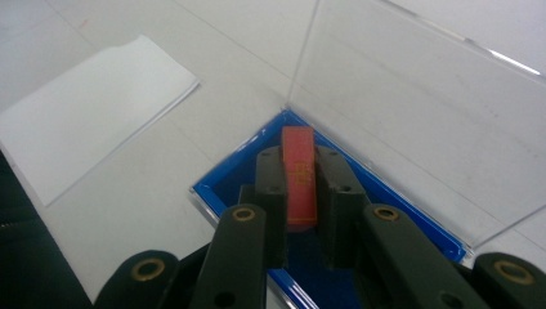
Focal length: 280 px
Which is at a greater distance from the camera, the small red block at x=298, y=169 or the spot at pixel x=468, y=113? The spot at pixel x=468, y=113 is the farther one.
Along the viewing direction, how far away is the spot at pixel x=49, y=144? Its depth is about 214 millimetres.
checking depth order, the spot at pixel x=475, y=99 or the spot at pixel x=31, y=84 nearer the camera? The spot at pixel x=475, y=99 is closer.
